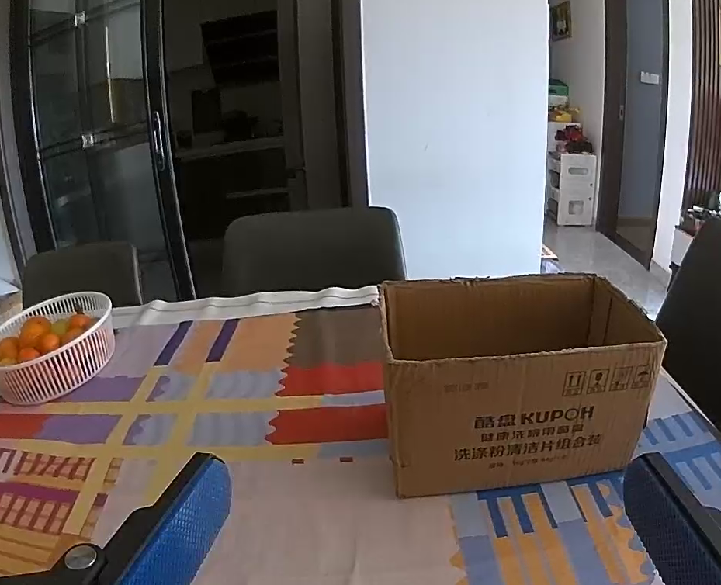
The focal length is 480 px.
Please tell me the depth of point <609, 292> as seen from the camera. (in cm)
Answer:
Depth: 43.5 cm.
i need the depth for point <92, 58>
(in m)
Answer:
1.499 m.
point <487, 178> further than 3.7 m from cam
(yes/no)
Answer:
no
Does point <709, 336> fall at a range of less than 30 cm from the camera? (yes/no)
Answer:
no
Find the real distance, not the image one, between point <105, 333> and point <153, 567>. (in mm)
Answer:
That's roughly 707 mm.
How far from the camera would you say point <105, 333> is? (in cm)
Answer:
Estimated at 68.0 cm.
